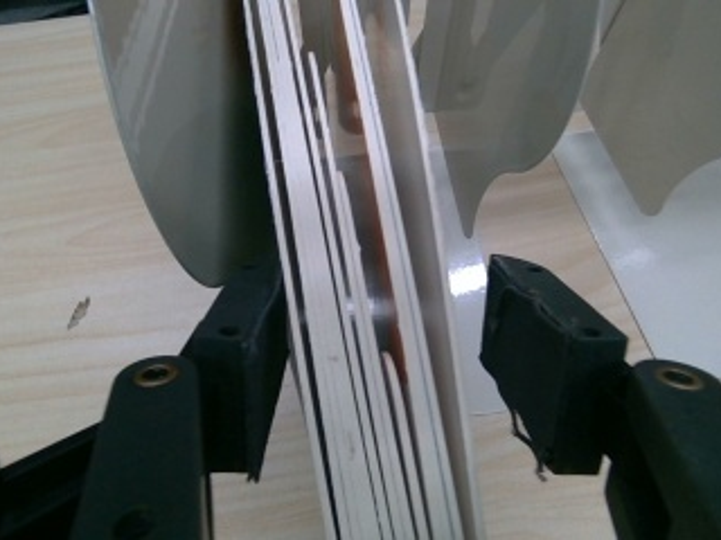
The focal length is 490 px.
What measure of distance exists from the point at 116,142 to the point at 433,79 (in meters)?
0.17

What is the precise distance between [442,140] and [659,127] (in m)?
0.09

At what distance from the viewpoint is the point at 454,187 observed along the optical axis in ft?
0.77

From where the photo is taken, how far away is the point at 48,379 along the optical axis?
19.8cm

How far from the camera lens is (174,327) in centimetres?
20.9

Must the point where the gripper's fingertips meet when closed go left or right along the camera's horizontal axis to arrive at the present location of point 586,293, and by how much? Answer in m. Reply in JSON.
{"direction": "right", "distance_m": 0.093}

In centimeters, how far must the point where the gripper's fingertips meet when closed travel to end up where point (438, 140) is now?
16.1

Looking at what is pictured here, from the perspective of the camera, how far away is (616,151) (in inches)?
8.89

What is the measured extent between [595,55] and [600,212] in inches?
2.88

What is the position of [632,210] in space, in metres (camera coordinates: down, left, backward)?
(-0.029, -0.131, -0.239)

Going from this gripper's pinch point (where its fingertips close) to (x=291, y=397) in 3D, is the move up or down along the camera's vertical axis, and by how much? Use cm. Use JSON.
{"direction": "down", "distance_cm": 4.3}

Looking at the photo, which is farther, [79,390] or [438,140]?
[438,140]

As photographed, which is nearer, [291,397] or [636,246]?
[291,397]

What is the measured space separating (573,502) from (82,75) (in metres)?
0.33

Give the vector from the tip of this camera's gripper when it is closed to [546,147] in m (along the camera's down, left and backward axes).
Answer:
(-0.038, -0.040, -0.010)

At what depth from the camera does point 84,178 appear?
0.25 metres

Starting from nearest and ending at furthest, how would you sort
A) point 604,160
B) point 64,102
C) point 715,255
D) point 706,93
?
point 706,93
point 715,255
point 604,160
point 64,102

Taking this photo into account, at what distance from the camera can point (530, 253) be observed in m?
0.23

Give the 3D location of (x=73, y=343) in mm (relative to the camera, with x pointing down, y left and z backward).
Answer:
(31, 123, -205)

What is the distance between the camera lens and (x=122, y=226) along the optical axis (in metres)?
0.23

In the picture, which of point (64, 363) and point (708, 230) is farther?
point (708, 230)

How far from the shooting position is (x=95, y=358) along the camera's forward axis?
20.2 cm

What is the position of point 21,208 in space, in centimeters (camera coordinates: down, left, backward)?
(-3.1, 17.0, -23.9)

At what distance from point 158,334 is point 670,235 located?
0.777ft

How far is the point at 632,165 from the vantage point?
216mm

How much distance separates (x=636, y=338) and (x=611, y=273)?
0.03 metres

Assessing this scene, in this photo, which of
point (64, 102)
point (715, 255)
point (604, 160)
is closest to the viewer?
point (715, 255)
